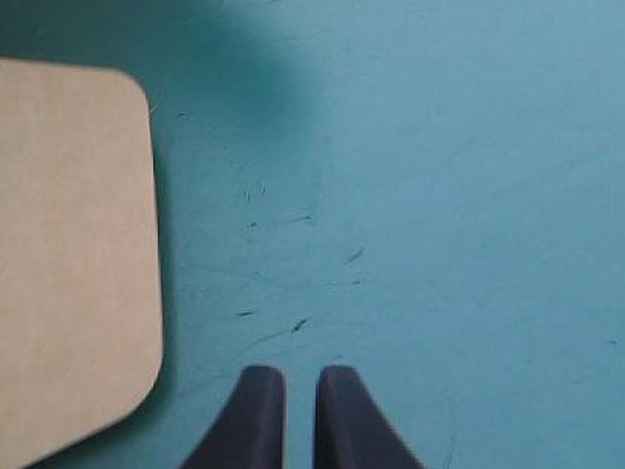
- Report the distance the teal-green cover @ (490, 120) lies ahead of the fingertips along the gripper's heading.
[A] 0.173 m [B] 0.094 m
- A
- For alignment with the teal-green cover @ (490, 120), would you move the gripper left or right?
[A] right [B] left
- A
